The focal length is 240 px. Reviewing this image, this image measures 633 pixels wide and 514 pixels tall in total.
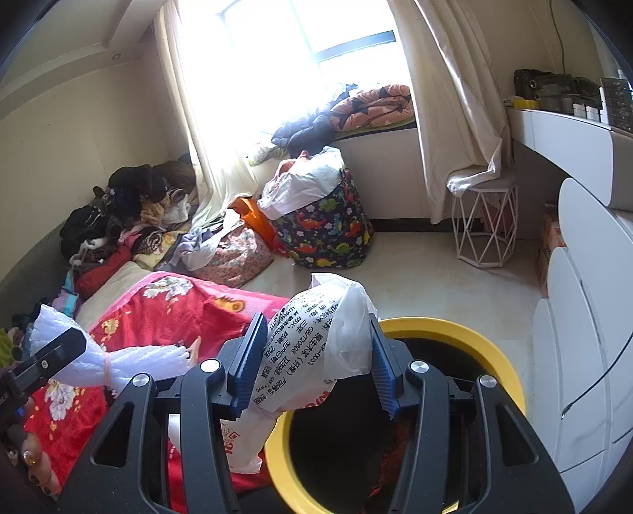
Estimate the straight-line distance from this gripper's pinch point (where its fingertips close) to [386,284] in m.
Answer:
1.081

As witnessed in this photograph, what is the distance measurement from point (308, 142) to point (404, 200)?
0.665 metres

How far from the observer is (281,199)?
114.5 centimetres

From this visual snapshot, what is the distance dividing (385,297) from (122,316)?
1.055 meters

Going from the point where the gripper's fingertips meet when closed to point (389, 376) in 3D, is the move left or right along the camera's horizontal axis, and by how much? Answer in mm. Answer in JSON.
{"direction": "right", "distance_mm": 25}

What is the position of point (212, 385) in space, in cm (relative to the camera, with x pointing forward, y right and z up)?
(6.8, -3.4, -4.2)

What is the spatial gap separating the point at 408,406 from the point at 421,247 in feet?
4.451

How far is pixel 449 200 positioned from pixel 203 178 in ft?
5.613

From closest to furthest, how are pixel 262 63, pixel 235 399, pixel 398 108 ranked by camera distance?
pixel 235 399 < pixel 398 108 < pixel 262 63

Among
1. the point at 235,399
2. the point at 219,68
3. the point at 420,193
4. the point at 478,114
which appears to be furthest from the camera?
the point at 219,68

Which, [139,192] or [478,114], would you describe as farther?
[139,192]

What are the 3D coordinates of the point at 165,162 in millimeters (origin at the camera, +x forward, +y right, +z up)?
(1749, -1334, 864)

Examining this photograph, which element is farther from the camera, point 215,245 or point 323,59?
point 323,59

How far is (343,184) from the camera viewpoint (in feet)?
3.931

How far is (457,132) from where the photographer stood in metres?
0.868

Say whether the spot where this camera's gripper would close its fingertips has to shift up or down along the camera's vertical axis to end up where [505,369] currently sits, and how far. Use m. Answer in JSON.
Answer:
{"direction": "down", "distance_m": 0.079}

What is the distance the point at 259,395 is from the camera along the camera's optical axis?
103 mm

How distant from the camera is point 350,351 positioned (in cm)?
8.8

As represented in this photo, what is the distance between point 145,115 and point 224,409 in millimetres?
3092

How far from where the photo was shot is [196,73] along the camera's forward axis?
1293mm

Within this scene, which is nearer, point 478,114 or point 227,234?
point 478,114

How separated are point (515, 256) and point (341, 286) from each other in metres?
1.303

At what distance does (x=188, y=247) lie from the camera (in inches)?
54.82

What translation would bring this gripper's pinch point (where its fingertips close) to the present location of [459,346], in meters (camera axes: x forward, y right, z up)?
(0.110, 0.171, -0.067)

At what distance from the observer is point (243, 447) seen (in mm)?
99

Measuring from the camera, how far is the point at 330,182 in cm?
113.5

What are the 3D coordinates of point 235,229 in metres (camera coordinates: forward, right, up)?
(1.522, -0.519, 0.191)
